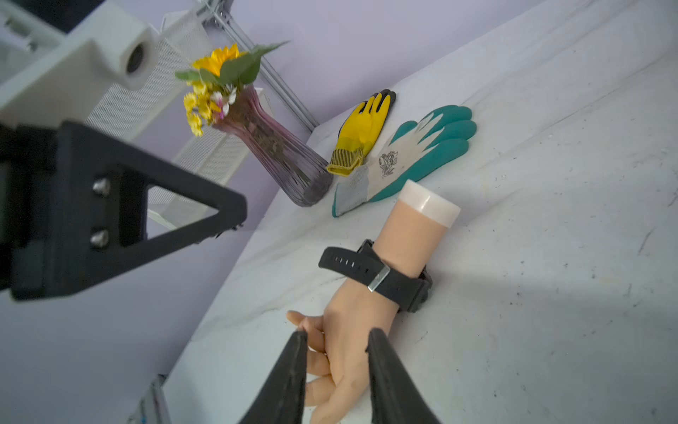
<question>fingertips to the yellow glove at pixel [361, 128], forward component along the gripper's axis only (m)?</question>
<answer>0.436</answer>
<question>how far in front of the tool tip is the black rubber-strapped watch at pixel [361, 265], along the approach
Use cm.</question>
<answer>9.4</answer>
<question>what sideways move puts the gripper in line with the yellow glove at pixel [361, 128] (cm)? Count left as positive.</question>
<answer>-5.0</answer>
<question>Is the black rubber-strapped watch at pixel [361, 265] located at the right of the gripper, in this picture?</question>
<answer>Yep.</answer>
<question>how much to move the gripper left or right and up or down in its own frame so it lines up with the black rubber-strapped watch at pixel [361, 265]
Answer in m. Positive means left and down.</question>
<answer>[-0.021, 0.041]</answer>
